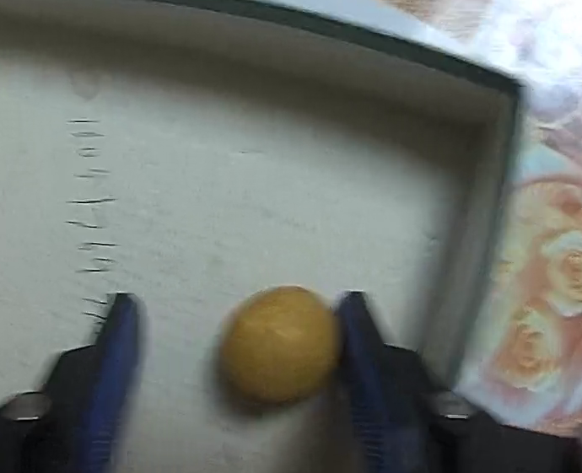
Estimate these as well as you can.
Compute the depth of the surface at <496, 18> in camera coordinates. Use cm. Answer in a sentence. The distance from the camera to the surface at <496, 18> is 13.5 cm.
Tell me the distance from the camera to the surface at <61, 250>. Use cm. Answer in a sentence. In camera coordinates, the surface at <61, 250> has a depth of 13.9 cm.
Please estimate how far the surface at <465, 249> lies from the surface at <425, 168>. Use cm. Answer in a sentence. The segment joining the surface at <465, 249> and the surface at <425, 168> has a length of 2.4 cm.
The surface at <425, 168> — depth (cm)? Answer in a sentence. The distance between the lens and the surface at <425, 168> is 13.0 cm.
